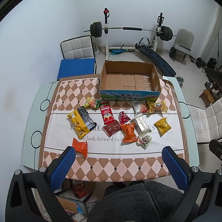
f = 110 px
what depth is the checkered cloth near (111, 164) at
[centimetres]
46.6cm
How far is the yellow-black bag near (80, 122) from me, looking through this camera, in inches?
21.3in
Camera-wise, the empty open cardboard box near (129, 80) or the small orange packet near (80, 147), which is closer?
the small orange packet
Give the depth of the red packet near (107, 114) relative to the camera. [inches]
23.1in
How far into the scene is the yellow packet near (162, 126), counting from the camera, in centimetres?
50.9cm
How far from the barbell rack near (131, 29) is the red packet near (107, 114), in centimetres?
172.8cm
